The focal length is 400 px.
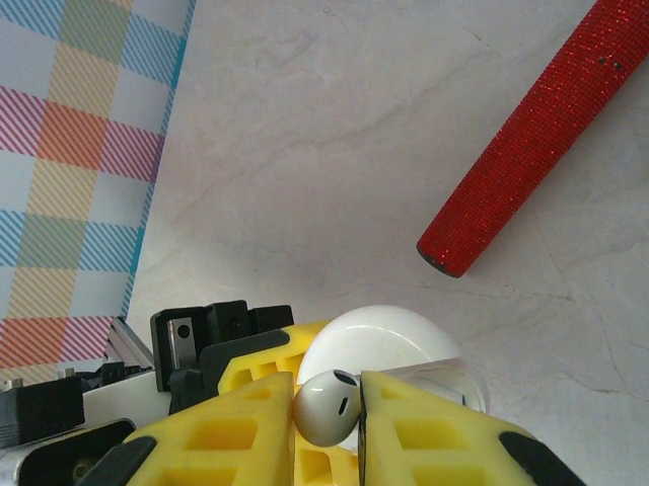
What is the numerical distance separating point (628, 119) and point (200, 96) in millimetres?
533

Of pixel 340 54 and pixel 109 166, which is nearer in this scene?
pixel 340 54

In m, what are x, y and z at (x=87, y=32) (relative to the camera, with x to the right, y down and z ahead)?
(-0.354, -0.323, 0.602)

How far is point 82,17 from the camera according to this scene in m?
0.593

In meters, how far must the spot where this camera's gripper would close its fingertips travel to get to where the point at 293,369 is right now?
0.045

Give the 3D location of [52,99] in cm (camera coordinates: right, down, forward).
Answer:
(-40.2, -21.8, 59.3)

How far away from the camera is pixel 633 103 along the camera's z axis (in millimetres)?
229

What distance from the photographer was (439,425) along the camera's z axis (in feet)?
0.228

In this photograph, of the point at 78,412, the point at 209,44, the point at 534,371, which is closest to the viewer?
the point at 78,412

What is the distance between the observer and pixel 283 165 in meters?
0.442

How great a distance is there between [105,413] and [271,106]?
0.393m

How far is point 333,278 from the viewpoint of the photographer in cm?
37.4

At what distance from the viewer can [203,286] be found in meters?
0.532

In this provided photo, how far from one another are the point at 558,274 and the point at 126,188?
675 mm

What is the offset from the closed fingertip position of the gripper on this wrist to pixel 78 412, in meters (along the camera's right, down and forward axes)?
(-0.082, 0.021, 0.038)

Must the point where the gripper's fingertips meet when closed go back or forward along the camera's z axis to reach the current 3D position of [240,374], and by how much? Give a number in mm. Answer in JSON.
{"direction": "forward", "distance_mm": 52}

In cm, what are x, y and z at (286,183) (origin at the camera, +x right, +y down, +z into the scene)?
(-3.6, -6.6, 43.6)

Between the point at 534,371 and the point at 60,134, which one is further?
the point at 60,134

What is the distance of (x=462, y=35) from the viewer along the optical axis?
0.308m

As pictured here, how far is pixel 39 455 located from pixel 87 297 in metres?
0.679

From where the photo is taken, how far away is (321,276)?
1.264ft

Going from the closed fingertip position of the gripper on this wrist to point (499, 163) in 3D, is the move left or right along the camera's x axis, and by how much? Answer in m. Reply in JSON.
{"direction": "right", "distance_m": 0.108}

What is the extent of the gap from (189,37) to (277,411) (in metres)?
0.709

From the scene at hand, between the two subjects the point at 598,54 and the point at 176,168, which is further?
the point at 176,168

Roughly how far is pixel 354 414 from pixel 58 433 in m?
0.102

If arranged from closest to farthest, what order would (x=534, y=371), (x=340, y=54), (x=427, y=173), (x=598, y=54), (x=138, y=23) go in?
(x=598, y=54) → (x=534, y=371) → (x=427, y=173) → (x=340, y=54) → (x=138, y=23)

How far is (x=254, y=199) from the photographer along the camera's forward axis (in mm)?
474
